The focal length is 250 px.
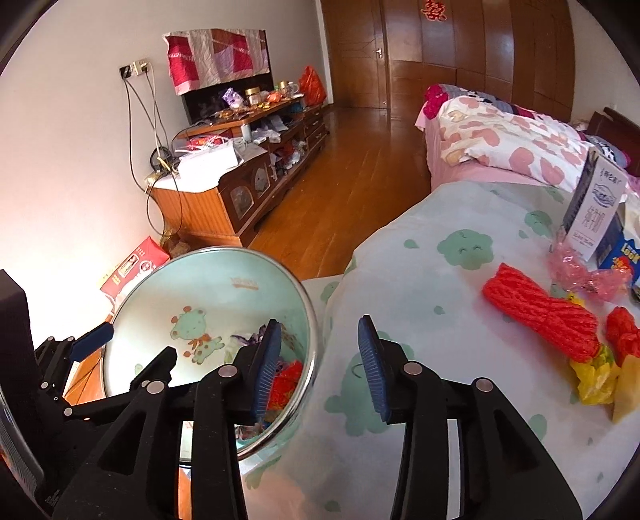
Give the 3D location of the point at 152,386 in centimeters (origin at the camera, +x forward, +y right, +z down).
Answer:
(6.2, -5.5, 4.2)

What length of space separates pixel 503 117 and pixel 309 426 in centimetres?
132.3

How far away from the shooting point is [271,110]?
1.112m

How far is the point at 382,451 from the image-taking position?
10.2cm

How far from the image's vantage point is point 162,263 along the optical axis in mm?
878

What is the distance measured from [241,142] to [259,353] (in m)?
1.169

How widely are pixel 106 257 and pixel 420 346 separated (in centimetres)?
125.9

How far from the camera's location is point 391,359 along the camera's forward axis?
8.2 cm

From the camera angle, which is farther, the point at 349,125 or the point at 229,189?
the point at 349,125

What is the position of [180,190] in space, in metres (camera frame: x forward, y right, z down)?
(0.943, -0.603, -0.318)

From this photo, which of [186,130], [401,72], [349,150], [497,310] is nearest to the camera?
[497,310]

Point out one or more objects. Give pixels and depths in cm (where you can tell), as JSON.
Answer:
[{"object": "bedspread", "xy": [440, 280], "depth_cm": 17.8}, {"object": "pink wrapper", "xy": [588, 276]}, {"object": "milk carton", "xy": [592, 204]}, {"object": "yellow wrapper", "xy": [596, 376]}, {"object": "blue box", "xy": [624, 256]}]

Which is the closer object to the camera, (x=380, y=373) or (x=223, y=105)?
(x=380, y=373)

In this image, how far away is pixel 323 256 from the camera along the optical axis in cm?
109.5

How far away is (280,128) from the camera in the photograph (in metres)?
1.350

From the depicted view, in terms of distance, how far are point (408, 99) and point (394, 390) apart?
3.478 metres

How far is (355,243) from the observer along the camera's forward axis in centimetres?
113.2

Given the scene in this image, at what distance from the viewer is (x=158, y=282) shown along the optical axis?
245mm
